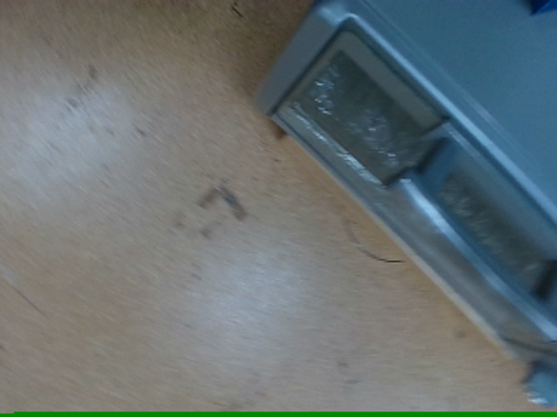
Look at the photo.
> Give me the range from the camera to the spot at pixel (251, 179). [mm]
Roughly 515 mm from the viewpoint.
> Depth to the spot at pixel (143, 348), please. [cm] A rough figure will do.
The camera is 51 cm from the spot at pixel (143, 348).
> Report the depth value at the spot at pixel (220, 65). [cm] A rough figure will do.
About 51 cm.
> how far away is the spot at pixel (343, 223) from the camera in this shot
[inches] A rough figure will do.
21 in.
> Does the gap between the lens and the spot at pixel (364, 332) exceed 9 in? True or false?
true
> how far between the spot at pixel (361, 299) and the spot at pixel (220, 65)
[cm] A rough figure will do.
Around 27 cm.
